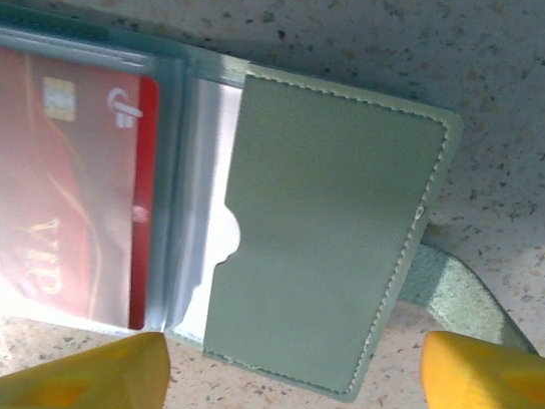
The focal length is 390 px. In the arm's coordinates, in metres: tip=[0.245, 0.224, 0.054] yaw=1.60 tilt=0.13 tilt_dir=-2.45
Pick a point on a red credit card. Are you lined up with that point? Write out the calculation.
Red credit card: at (63, 131)
Where the gripper would land: (302, 281)
Error right in the picture ~ -0.069 m
Error up in the picture ~ 0.047 m
Picture right, in the arm's axes = (cos(yaw), sin(yaw)) = (cos(1.60), sin(1.60)) = (-0.029, 1.000)
Picture up, in the arm's axes = (-sin(yaw), cos(yaw)) = (-1.000, -0.029)
Move = error right * picture right + error up * picture up = -0.069 * (-0.029, 1.000) + 0.047 * (-1.000, -0.029) = (-0.045, -0.070) m
New position = tip + move = (0.245, 0.224) + (-0.045, -0.070) = (0.200, 0.154) m
Distance to move = sqrt((-0.045)**2 + (-0.070)**2) = 0.083 m
Lined up (within 0.02 m)? 0.083 >= 0.02, so no
